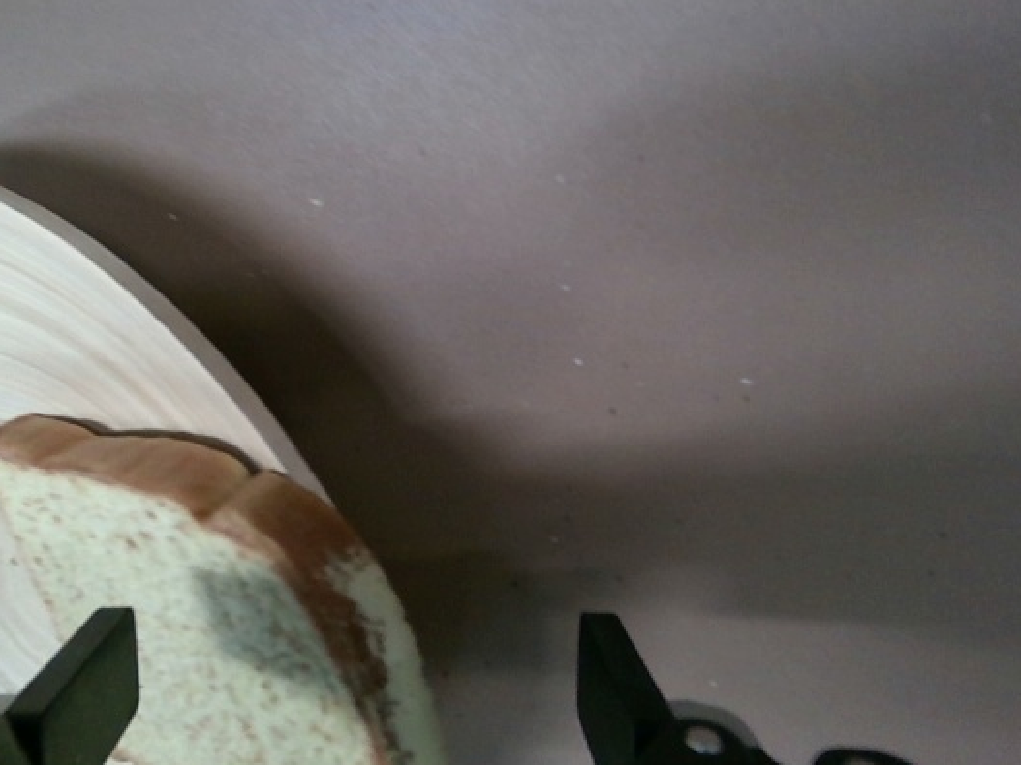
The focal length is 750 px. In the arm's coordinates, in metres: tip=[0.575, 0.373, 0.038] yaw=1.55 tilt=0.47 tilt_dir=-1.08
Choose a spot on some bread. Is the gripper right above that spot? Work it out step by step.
Bread: pixel (285, 705)
Spot straight below the gripper: (364, 628)
Error right in the image ≈ -0.010 m
Error up in the image ≈ -0.008 m
Image right, in the arm's axes = (cos(yaw), sin(yaw)) = (cos(1.55), sin(1.55)) = (0.021, 1.000)
Image up, in the arm's axes = (-sin(yaw), cos(yaw)) = (-1.000, 0.021)
Move = error right × image right + error up × image up = -0.010 × (0.021, 1.000) + (-0.008) × (-1.000, 0.021) = (0.008, -0.010) m
New position = tip + move = (0.575, 0.373) + (0.008, -0.010) = (0.583, 0.363) m
Length of the move = √(0.008² + (-0.010)²) = 0.013 m
Lined up (within 0.02 m)? 0.013 < 0.02, so yes
